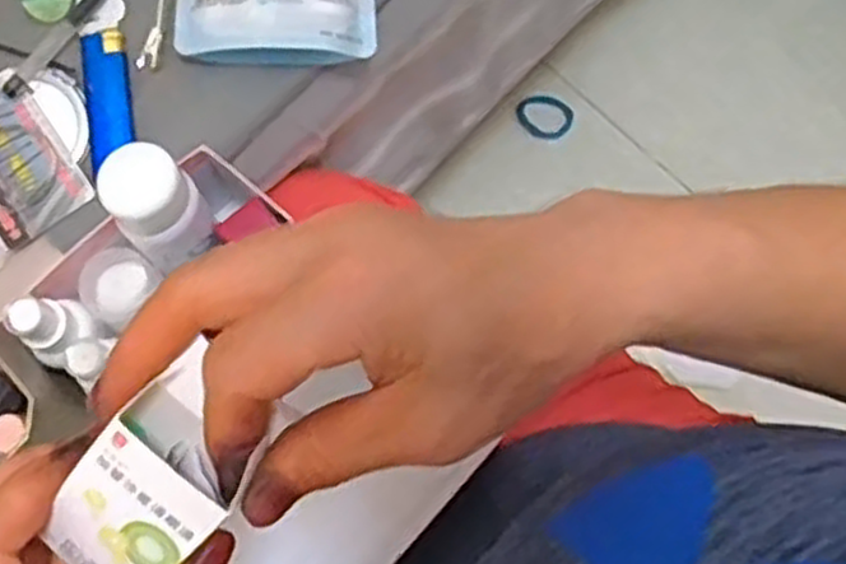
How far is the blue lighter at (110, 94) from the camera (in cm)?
49.7
